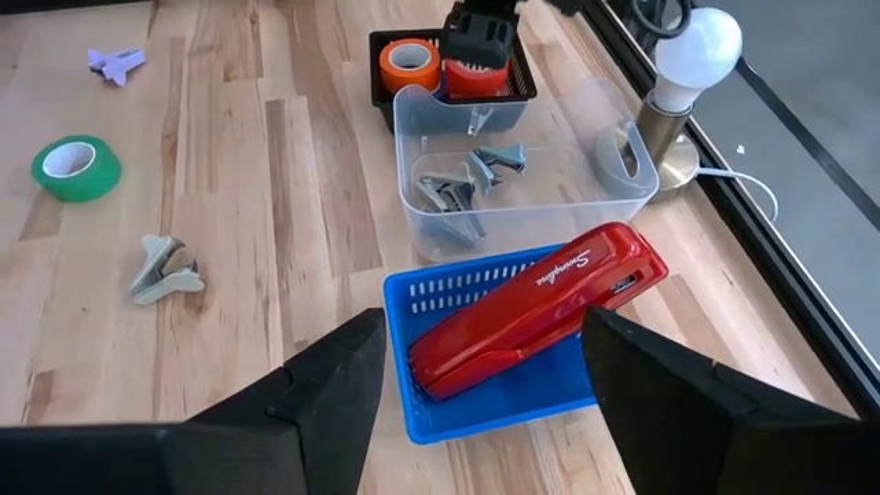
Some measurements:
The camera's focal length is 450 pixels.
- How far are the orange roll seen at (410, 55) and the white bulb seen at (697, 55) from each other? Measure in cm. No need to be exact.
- Estimated: 27 cm.
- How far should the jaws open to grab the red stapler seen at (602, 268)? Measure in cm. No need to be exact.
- About 5 cm.
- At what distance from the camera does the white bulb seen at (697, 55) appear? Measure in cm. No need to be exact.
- It's 32 cm away.
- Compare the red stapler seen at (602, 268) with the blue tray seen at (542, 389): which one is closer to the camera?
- That's the red stapler.
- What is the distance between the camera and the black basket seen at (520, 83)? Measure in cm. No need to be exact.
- About 45 cm from the camera.
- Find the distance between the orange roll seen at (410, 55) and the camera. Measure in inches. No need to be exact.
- It's 18 in away.
